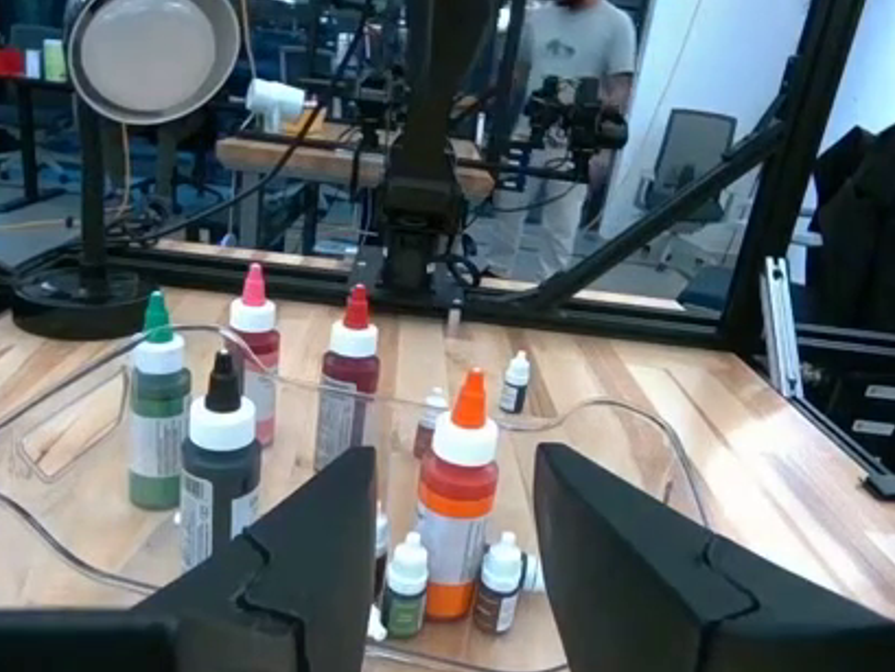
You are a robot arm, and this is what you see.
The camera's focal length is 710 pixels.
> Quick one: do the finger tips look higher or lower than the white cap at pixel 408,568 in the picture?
Higher.
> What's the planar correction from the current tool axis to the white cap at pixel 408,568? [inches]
0.2 inches left, 5.5 inches down.
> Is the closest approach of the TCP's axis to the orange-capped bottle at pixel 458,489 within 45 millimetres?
Nope
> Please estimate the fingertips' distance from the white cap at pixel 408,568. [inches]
About 8.6 inches.
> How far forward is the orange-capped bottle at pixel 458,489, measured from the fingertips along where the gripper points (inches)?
About 7.0 inches.
